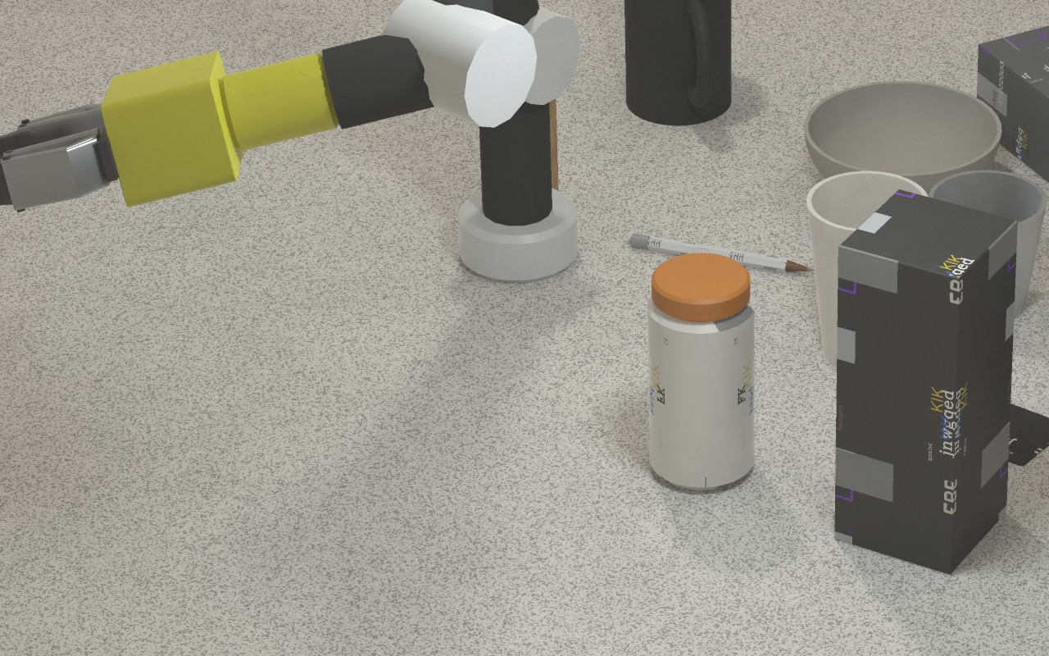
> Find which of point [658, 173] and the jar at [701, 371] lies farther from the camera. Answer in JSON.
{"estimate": "point [658, 173]"}
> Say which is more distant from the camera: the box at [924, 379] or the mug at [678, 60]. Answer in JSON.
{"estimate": "mug"}
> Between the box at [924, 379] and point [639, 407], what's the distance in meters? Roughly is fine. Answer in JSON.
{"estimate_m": 0.3}
